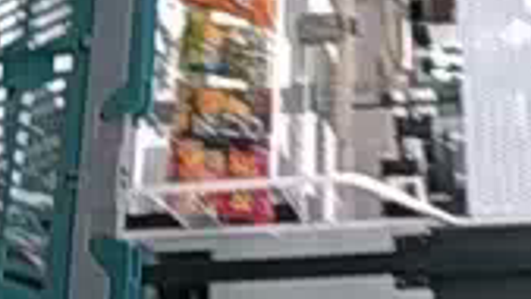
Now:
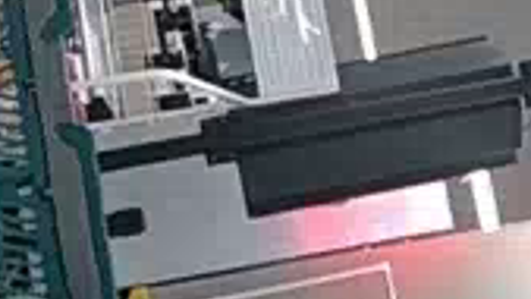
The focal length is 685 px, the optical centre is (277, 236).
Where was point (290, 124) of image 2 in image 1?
[502, 253]
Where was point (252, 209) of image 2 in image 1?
out of view
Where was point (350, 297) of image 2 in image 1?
out of view
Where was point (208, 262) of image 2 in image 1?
out of view
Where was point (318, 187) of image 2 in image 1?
out of view
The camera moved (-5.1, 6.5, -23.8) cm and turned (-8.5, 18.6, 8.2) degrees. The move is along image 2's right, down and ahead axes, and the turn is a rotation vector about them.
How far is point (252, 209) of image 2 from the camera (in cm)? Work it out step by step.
Match in image 1: out of view, so can't triangulate
Estimated depth: about 173.0 cm
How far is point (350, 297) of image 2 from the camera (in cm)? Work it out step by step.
Match in image 1: out of view, so can't triangulate
Estimated depth: about 234.7 cm
